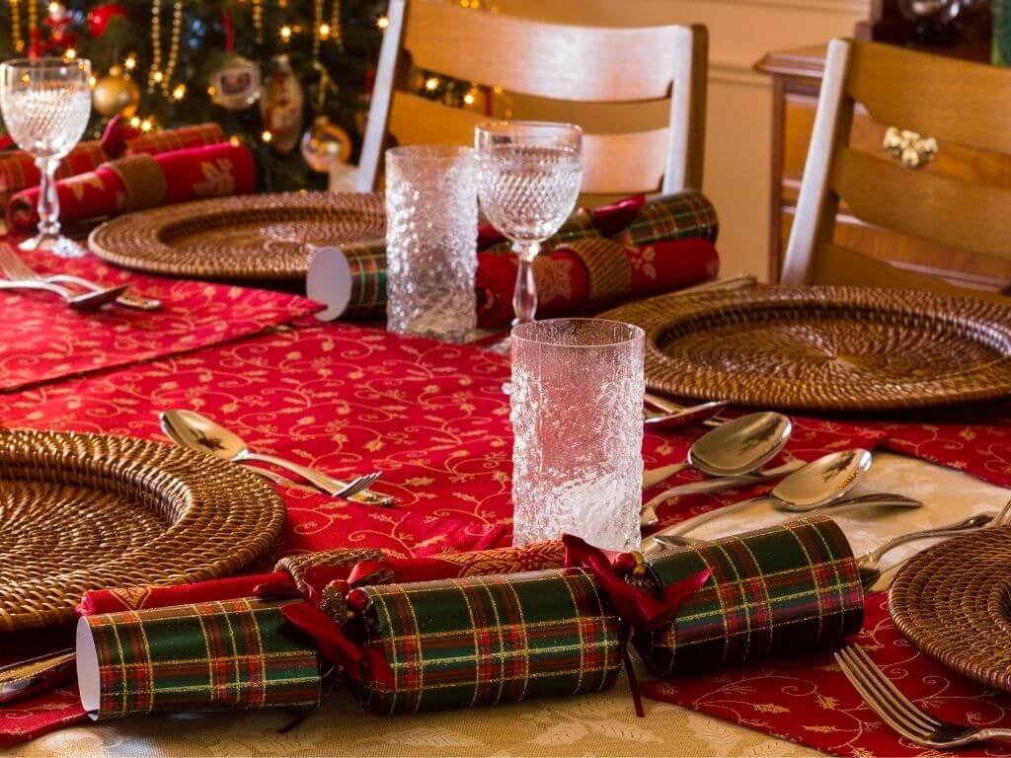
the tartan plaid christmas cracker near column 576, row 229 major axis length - 0.33 metres
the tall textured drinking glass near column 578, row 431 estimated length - 0.13 metres
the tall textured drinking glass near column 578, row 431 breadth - 0.08 metres
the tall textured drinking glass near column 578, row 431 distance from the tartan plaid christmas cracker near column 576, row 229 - 0.68 metres
